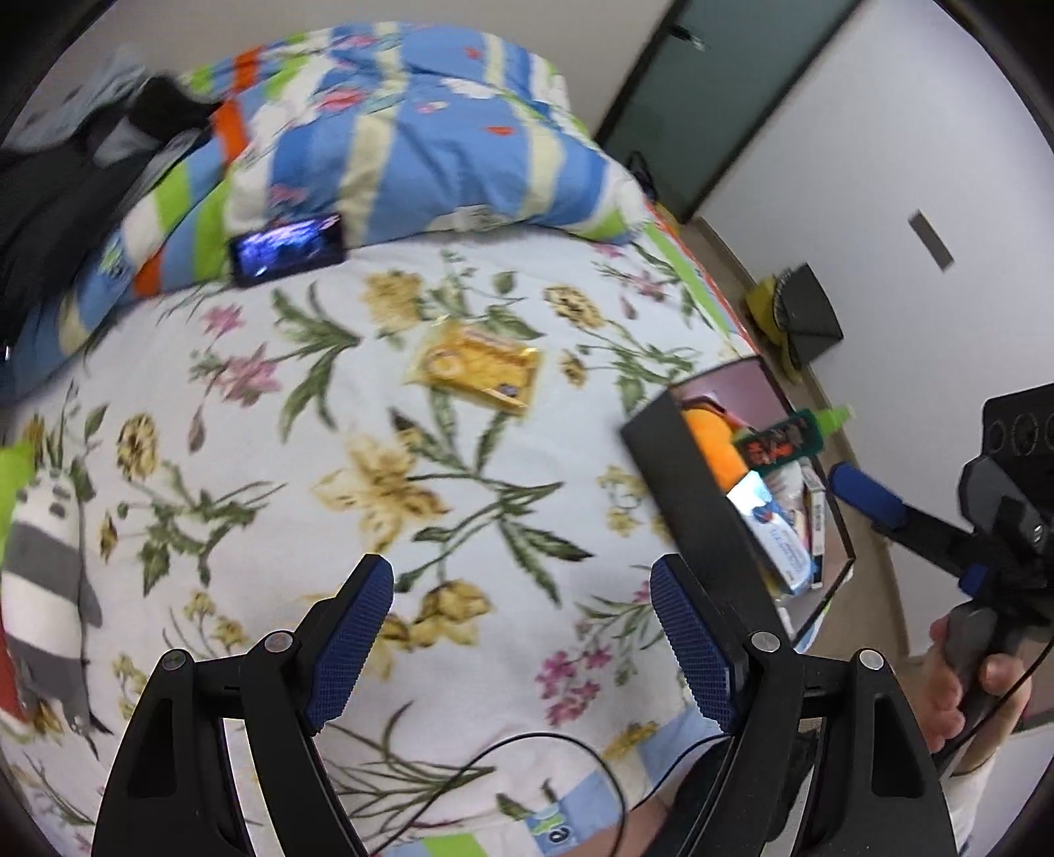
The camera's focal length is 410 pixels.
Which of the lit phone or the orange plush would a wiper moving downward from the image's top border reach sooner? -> the lit phone
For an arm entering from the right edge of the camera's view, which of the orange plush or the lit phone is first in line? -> the orange plush
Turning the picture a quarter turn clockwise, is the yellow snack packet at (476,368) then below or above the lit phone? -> below
